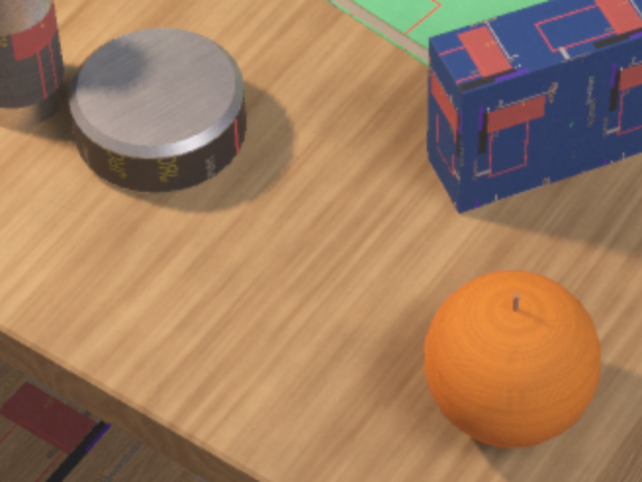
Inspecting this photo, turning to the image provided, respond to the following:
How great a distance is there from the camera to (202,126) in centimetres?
111.8

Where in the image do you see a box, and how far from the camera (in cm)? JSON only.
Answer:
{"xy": [623, 67], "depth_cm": 108.9}

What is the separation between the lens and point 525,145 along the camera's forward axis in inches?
43.51

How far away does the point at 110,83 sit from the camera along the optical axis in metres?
1.137

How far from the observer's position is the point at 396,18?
1.189m

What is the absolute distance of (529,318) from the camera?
0.998 m
